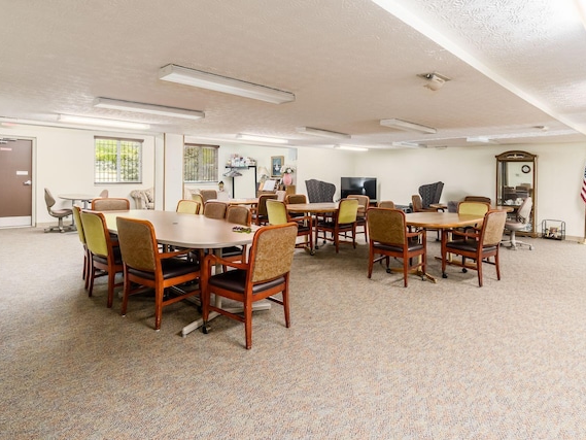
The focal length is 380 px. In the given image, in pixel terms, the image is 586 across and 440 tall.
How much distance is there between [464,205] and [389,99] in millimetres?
2669

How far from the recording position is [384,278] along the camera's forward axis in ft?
15.2

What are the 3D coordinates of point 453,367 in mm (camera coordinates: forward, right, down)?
(2481, 1046, 959)

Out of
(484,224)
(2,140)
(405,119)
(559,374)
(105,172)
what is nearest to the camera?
(559,374)

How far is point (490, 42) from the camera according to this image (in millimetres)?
2472

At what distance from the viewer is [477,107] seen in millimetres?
4266

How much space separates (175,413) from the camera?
1.97m

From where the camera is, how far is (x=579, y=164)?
8.01 meters

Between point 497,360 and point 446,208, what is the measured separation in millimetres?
6461

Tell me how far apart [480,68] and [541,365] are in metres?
2.13

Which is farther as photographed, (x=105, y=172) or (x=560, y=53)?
(x=105, y=172)

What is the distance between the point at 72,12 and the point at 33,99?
9.14 feet

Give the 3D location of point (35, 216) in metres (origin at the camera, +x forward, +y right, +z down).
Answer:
(8.67, -5.89, -0.07)

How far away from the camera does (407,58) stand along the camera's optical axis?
262 cm

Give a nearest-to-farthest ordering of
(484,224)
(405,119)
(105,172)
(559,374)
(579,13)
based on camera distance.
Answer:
(579,13)
(559,374)
(484,224)
(405,119)
(105,172)

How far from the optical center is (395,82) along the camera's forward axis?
3293mm

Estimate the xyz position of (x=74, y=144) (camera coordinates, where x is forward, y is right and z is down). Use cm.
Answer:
(898, -517, -178)

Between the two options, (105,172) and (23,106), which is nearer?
(23,106)

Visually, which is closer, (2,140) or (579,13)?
(579,13)

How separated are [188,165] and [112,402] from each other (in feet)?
34.2

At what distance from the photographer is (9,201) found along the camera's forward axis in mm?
8412

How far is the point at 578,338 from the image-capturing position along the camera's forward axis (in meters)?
2.94

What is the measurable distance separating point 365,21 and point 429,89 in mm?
1420
